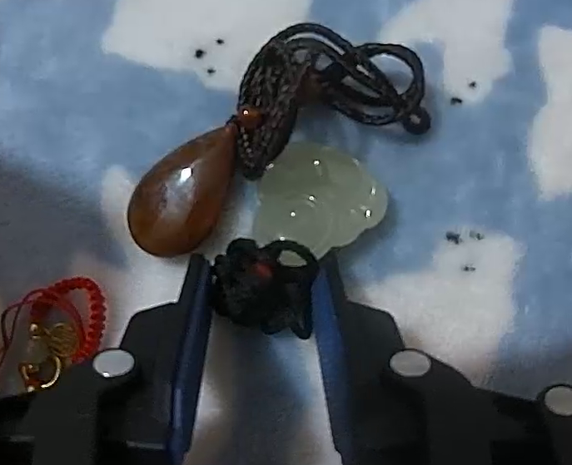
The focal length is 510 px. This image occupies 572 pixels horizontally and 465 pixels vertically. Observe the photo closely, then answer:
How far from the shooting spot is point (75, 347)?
0.13 m

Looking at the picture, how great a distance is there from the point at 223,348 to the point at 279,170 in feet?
0.16

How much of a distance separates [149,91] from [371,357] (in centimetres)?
9.9

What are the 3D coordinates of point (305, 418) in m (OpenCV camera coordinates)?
(0.005, 0.049, 0.129)

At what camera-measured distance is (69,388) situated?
73 millimetres

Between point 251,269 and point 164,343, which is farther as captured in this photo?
point 251,269

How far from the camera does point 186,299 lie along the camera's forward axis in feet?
0.34

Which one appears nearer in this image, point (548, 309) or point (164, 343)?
point (164, 343)

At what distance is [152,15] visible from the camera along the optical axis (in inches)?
5.68

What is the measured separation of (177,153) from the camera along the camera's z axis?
13.2 cm

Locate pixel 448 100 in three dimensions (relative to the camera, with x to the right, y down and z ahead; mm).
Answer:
(47, -37, 139)

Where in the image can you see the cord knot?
(266, 283)

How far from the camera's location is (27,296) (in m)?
0.13

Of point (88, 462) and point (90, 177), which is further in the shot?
point (90, 177)

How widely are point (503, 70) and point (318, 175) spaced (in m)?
0.07

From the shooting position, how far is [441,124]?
13.8 centimetres

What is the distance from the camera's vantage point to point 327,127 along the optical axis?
0.14 metres

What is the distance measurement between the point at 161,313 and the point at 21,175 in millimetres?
76
